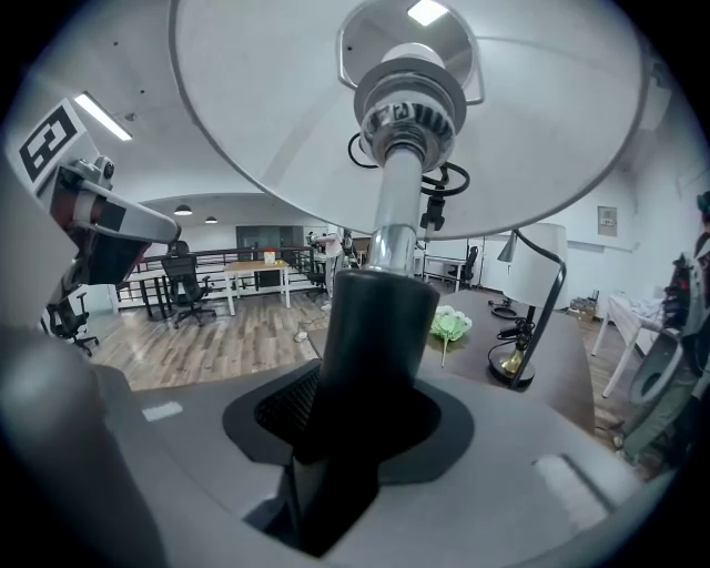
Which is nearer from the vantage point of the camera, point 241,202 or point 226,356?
point 226,356

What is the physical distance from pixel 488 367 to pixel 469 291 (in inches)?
35.69

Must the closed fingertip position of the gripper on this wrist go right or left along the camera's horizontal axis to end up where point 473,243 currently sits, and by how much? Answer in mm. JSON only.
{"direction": "right", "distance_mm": 2996}

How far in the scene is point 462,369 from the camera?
1.187 feet

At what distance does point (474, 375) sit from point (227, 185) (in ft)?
12.919

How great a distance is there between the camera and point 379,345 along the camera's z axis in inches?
2.20

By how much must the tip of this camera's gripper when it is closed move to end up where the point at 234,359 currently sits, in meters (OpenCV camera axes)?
(-1.119, 0.692, 1.191)

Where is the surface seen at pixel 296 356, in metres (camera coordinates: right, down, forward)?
(-0.542, 0.715, 1.458)

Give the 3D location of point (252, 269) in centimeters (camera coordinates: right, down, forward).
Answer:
(-144.0, -17.0, 215.8)

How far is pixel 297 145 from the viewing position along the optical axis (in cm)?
12.0

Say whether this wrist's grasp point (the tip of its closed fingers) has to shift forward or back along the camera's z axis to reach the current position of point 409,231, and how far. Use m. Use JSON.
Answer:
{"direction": "back", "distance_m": 0.050}

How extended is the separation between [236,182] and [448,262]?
15.083 feet

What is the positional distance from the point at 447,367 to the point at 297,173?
1.653 feet

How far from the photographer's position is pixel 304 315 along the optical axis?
235.4 cm

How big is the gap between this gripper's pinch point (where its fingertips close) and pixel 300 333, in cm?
191.8

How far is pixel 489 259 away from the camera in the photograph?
331.9cm

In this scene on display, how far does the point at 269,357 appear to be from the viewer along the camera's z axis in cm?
140.1

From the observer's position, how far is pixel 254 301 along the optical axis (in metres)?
2.803

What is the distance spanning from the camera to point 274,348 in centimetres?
154.1

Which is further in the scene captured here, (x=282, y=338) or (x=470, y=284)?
(x=470, y=284)

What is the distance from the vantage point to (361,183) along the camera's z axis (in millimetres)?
141

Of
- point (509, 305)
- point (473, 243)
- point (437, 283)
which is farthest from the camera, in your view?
point (437, 283)

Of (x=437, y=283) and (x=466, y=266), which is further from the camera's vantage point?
(x=437, y=283)

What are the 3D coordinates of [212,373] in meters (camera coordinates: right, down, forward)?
(-1.217, 0.794, 1.074)

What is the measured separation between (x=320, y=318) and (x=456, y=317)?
197.7cm

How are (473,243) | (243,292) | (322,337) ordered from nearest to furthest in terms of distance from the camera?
1. (322,337)
2. (243,292)
3. (473,243)

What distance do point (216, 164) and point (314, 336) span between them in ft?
12.370
